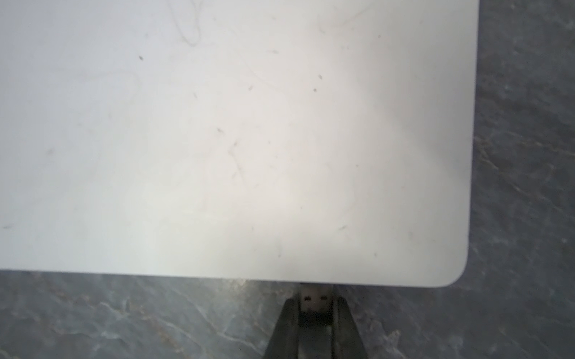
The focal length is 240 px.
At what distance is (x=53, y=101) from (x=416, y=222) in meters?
0.138

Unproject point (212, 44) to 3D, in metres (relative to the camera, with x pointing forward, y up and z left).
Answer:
(0.086, 0.043, 0.025)

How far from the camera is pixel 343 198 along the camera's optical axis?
8.8 centimetres

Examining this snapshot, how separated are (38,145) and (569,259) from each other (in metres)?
0.204

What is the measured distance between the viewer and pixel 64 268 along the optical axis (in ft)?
0.340

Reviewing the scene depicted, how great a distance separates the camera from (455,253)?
8.9cm

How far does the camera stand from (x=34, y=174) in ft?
0.318

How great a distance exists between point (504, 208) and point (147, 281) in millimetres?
144

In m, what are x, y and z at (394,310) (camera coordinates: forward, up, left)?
(0.094, -0.049, -0.043)

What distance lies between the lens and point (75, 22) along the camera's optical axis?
0.091 m

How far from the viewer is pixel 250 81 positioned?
0.085m

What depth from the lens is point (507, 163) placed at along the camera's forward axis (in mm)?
87

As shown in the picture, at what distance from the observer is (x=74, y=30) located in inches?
3.61

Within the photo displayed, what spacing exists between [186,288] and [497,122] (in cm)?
13.7

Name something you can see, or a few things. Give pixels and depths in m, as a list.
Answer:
- receiver [315, 298]: 0.093 m
